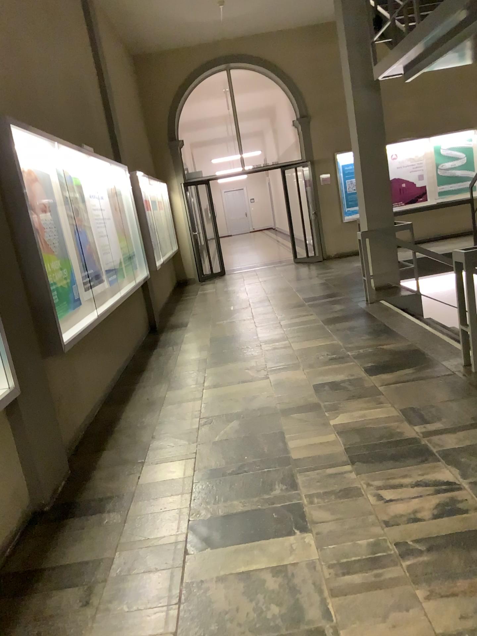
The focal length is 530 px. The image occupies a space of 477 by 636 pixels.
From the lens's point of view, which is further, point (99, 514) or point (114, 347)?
point (114, 347)

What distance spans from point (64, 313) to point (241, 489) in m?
1.94

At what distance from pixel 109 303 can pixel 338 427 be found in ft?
7.89

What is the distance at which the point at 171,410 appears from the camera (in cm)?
411

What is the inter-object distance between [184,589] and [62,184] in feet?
10.9

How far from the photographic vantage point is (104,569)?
2.34 meters

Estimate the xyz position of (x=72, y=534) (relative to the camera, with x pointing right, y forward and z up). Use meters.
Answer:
(-0.83, 2.66, -1.13)

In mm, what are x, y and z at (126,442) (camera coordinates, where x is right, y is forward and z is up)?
(-765, 3645, -907)

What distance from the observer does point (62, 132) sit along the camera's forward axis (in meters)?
4.90

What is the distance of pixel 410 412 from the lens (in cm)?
337

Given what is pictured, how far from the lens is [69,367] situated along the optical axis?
12.1 feet

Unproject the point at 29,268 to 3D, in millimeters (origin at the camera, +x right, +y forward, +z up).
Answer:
(-1255, 3188, 258)

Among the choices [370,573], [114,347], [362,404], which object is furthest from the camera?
[114,347]

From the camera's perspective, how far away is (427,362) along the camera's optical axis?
4203 mm

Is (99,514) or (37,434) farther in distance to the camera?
(37,434)

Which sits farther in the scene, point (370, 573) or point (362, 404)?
point (362, 404)

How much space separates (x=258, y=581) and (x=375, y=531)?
553 mm

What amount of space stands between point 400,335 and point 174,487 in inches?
112

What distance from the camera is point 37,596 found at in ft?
7.36

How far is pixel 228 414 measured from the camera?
385 centimetres

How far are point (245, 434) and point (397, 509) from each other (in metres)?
1.27

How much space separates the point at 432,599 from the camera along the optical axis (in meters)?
1.88

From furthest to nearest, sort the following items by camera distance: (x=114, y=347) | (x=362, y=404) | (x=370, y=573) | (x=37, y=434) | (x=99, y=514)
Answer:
(x=114, y=347) → (x=362, y=404) → (x=37, y=434) → (x=99, y=514) → (x=370, y=573)
